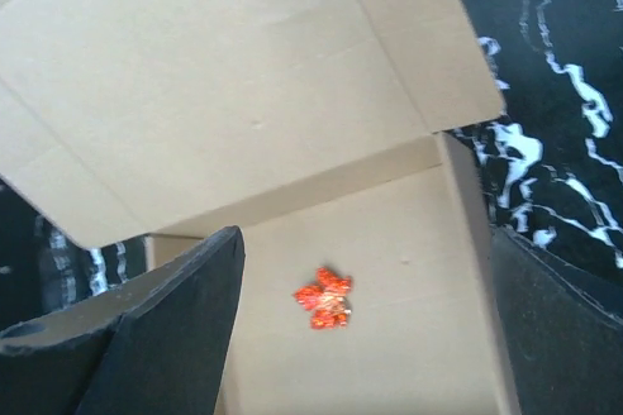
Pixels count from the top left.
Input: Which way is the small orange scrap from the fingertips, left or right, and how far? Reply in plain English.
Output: About 33 mm to the left, I think.
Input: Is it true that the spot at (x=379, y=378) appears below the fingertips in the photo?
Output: Yes.
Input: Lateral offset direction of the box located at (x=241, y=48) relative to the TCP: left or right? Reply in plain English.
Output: From what I can see, left.
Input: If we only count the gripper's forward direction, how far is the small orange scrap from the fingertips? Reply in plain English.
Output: The small orange scrap is 92 mm ahead.
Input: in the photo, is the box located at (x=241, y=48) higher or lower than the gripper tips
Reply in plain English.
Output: The box located at (x=241, y=48) is higher in the photo.
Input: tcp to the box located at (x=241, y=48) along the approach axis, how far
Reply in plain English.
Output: About 155 mm.
